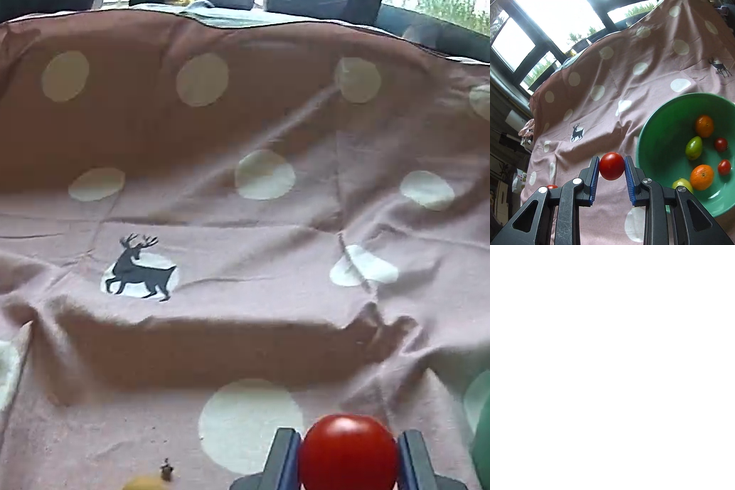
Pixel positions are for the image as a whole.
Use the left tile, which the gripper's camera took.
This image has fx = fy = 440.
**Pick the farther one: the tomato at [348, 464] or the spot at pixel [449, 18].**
spot at pixel [449, 18]

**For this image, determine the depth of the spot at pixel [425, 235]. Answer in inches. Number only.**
17.8

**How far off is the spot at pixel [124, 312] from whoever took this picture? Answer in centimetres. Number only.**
29.2

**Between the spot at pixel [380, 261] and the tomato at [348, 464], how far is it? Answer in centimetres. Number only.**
30.9

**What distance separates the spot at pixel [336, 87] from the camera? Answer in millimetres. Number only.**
532

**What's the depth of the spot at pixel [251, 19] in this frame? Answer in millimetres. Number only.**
569

